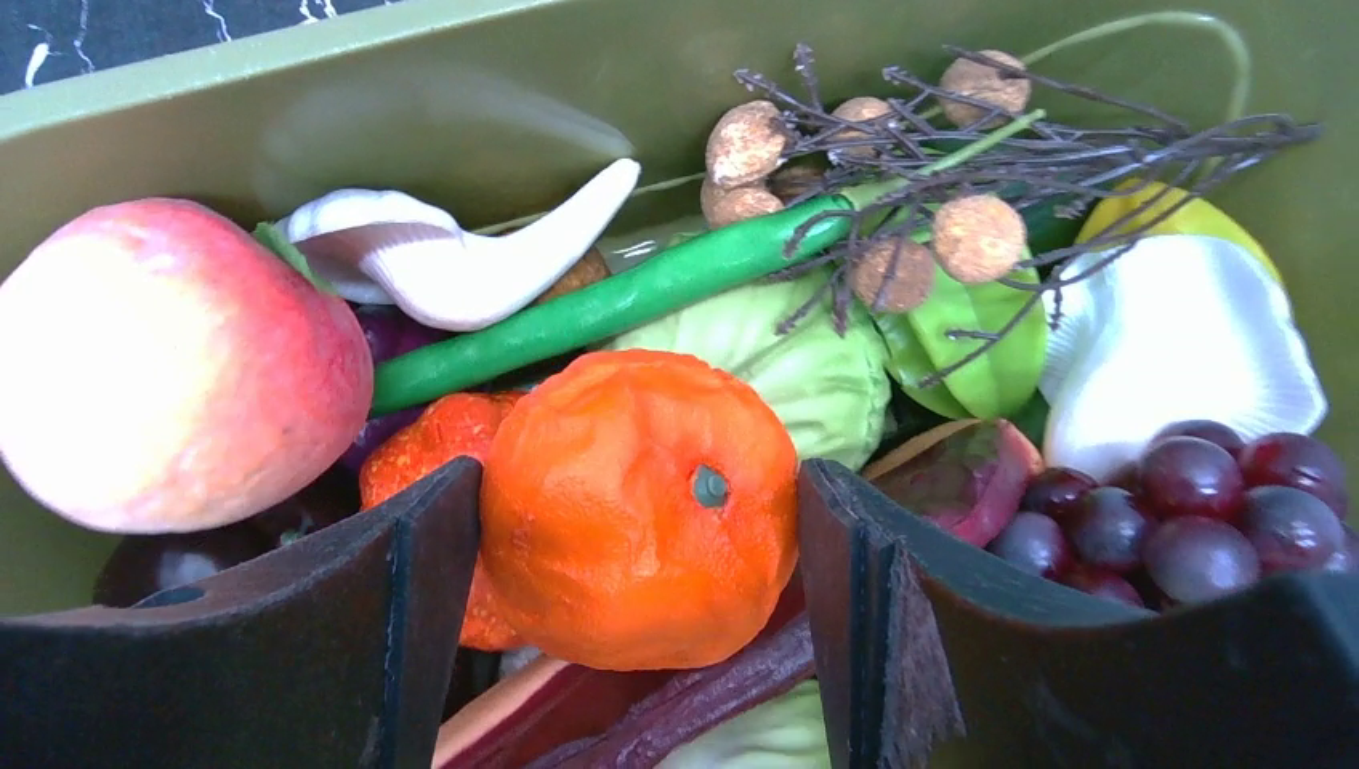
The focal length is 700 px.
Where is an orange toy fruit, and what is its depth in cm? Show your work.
Position in the image: (640, 505)
Endpoints: (627, 670), (652, 350)
Apparent size = √((652 - 627)² + (670 - 350)²) = 321 px
Physical size ≈ 6.3 cm
Depth = focal length · physical size / apparent size = 700 · 6.3 / 321 = 13.7 cm
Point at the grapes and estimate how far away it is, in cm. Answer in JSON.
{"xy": [1204, 499], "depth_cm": 15.7}
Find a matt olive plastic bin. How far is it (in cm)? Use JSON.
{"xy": [401, 98], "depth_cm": 14.8}
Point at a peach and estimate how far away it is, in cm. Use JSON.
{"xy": [162, 359], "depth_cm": 12.8}
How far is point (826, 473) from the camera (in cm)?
13.1
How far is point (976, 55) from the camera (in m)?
0.19
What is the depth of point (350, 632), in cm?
8.7
